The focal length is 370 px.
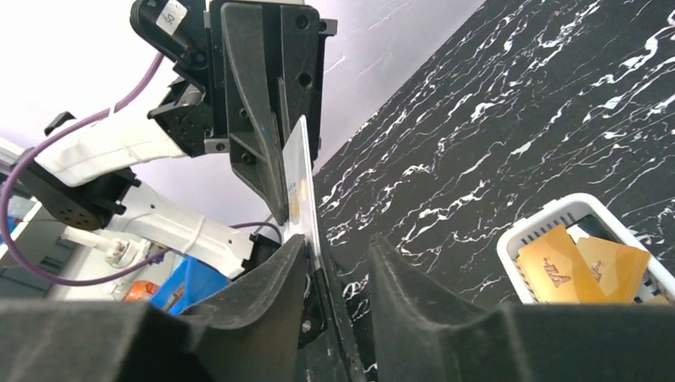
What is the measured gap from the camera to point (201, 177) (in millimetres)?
846

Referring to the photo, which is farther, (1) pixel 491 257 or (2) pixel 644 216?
(1) pixel 491 257

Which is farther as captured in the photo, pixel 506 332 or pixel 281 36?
pixel 281 36

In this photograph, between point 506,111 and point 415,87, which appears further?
point 415,87

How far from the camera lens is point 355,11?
719 millimetres

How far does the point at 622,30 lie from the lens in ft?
1.543

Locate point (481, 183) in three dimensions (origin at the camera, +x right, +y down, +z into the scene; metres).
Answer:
(0.201, -0.011, 0.507)

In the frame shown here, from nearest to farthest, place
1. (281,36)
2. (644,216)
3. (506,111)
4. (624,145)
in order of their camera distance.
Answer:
(281,36) < (644,216) < (624,145) < (506,111)

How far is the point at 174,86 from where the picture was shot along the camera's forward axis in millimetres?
351

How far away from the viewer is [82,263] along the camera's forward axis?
2.593 m

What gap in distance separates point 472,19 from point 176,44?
0.664 meters

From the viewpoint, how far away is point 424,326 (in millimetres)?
52

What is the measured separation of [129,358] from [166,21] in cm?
28.7

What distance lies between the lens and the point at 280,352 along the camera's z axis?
85 millimetres

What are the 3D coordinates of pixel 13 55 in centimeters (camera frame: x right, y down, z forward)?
(-56.8, -23.6, 63.9)

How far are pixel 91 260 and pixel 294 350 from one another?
9.913 feet

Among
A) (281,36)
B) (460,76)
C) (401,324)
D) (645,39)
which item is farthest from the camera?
(460,76)

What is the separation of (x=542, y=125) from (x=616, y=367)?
52.9cm

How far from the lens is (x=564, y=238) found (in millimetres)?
354

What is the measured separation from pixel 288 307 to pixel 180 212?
47.9 centimetres

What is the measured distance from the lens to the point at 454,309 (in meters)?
0.072

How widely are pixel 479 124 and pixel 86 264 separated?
290.8cm

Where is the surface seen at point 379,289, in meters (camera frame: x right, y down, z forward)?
(0.012, 0.029, 0.106)
